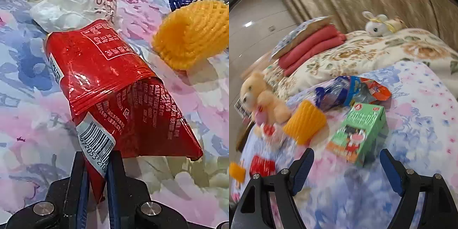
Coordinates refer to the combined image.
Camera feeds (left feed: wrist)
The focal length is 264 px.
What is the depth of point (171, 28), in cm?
21.2
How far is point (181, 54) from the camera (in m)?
0.215
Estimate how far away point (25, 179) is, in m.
0.124
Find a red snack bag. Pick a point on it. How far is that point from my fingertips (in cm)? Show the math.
Where the fingertips would meet: pixel (94, 160), depth ≈ 13.1 cm
Red snack bag: pixel (119, 98), depth ≈ 10.6 cm
Ahead = object depth − fingertip depth = 10.6 − 13.1 = -2.5 cm
Right of the fingertips ≈ 1.0 cm
Down from the fingertips ≈ -3.2 cm
Straight-line distance = √(ahead² + right² + down²) = √((-2.5)² + 1.0² + (-3.2)²) = 4.2 cm
